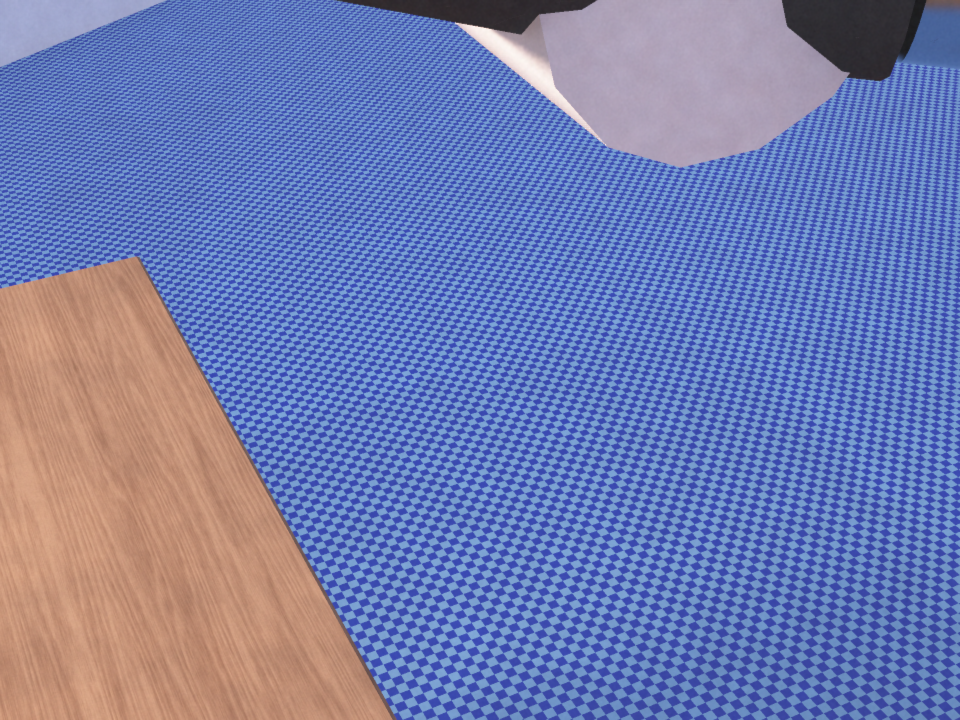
| the spot at (530, 325) camera depth | 2.39 metres |
| lens-to-spot at (688, 481) distance | 2.02 metres |
| camera depth of the spot at (606, 150) | 2.99 metres |
| the spot at (762, 318) depth | 2.40 metres |
